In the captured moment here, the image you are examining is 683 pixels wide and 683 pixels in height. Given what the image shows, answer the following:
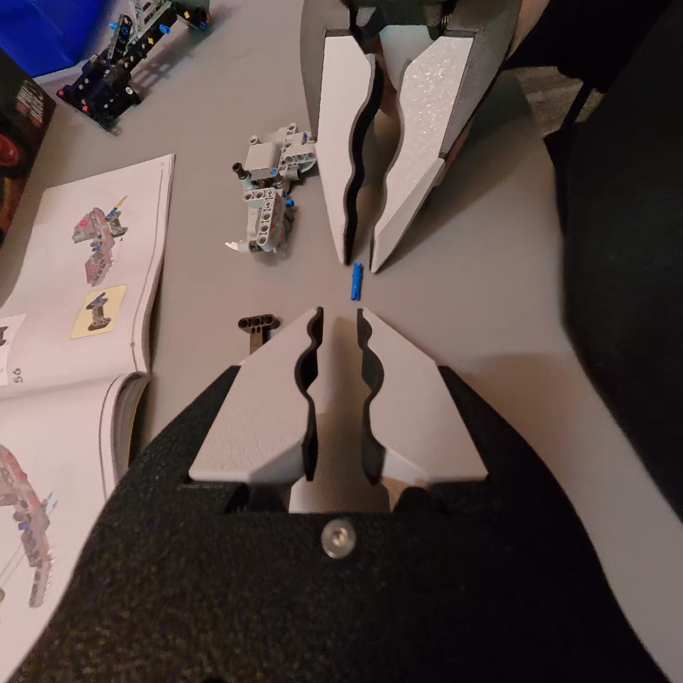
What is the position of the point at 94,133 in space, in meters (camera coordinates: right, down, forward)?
(-0.238, -0.200, 0.276)

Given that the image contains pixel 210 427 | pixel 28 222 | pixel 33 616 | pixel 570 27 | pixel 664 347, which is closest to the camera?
pixel 210 427

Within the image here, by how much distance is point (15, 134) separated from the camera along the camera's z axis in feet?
0.867

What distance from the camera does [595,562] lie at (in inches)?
2.01

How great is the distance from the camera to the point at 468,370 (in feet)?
0.489

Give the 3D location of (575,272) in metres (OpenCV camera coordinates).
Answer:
(0.114, -0.034, 0.140)

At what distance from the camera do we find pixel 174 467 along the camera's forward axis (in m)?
0.065

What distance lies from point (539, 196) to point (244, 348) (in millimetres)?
201

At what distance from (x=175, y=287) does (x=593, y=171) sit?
9.75 inches

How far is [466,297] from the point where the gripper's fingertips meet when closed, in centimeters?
7.2

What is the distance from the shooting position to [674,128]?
0.351 feet

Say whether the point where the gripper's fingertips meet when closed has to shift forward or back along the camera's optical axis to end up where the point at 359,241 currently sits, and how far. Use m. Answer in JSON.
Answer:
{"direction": "forward", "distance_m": 0.033}

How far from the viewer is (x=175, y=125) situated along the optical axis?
0.844ft

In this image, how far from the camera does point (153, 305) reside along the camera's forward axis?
0.652 feet

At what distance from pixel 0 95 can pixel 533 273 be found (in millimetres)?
461

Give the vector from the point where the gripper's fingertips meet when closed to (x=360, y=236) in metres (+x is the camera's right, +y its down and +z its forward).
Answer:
(0.013, -0.054, 0.034)

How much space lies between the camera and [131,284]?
0.200 meters

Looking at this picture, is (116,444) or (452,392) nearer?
(452,392)

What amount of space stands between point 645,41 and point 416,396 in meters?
0.181

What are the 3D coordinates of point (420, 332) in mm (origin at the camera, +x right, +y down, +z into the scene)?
(44, -5, 160)

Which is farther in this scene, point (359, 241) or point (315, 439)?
point (359, 241)

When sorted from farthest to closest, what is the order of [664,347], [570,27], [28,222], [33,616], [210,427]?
[28,222] → [570,27] → [33,616] → [664,347] → [210,427]

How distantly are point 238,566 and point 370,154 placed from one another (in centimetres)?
23.7

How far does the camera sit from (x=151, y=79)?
28.8 cm

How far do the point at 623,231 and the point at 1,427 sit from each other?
323 millimetres

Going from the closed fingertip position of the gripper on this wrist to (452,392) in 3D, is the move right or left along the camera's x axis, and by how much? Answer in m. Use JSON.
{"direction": "right", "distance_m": 0.033}

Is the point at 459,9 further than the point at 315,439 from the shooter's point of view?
Yes
